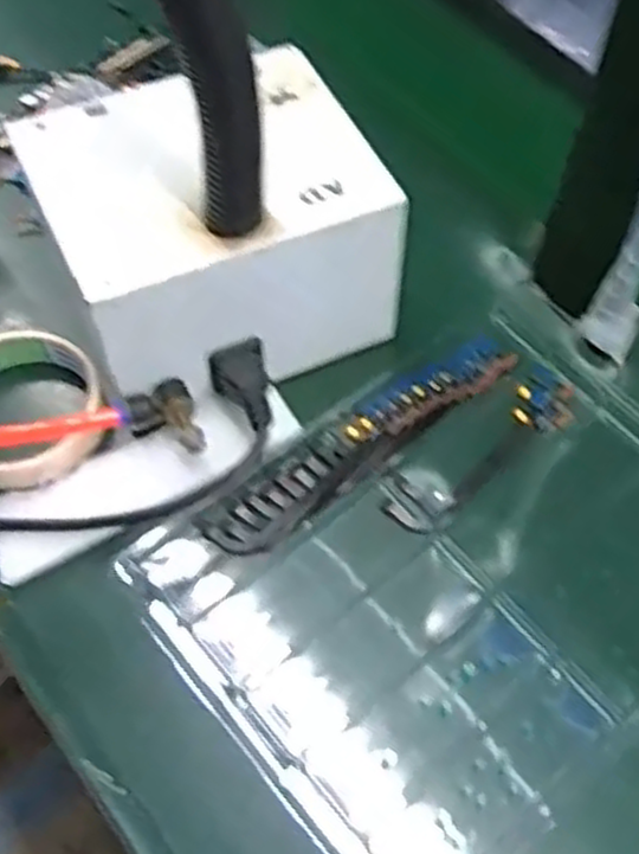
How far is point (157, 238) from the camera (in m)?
0.403
